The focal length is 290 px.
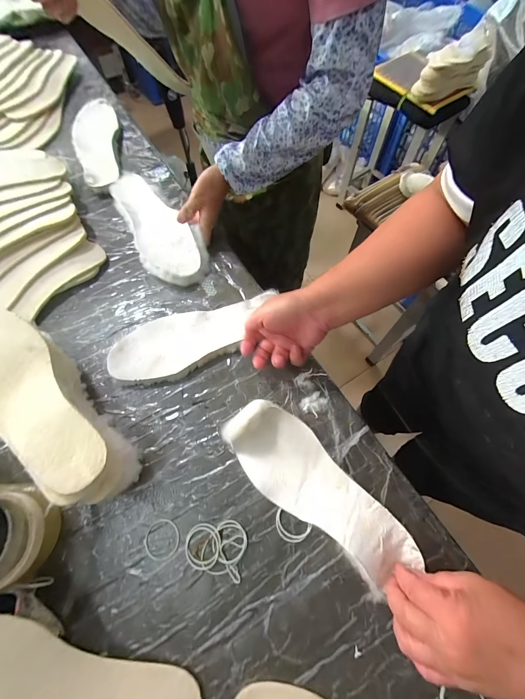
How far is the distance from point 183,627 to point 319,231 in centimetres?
151.7

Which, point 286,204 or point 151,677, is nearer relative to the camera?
point 151,677

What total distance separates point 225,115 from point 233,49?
0.097m

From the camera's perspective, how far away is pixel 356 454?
0.378 metres

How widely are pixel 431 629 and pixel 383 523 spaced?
8.9 centimetres

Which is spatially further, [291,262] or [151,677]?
[291,262]

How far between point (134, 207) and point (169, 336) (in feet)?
0.868

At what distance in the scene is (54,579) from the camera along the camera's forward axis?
33.2 centimetres

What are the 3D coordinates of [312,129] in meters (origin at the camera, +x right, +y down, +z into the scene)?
(0.072, -0.320, 0.424)

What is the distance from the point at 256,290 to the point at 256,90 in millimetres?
289

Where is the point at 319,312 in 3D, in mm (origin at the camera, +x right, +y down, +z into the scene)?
(65, -42, 334)

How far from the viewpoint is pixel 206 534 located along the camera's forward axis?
350mm

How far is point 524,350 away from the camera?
0.646 ft

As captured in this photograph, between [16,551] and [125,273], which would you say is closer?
[16,551]

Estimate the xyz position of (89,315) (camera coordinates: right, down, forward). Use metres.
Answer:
(-0.279, -0.056, 0.472)

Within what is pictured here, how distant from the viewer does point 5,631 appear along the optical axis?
0.867 feet

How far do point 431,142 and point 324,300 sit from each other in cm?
144.5

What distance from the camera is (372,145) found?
5.229 feet

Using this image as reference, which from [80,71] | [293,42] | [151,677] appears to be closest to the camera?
[151,677]

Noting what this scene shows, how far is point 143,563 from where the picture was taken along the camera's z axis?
1.114 feet

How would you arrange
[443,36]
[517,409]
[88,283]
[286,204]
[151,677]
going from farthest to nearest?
[443,36] > [286,204] > [88,283] > [151,677] > [517,409]

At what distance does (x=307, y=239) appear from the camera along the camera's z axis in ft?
2.416

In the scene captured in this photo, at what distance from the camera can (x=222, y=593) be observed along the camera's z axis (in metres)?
0.329
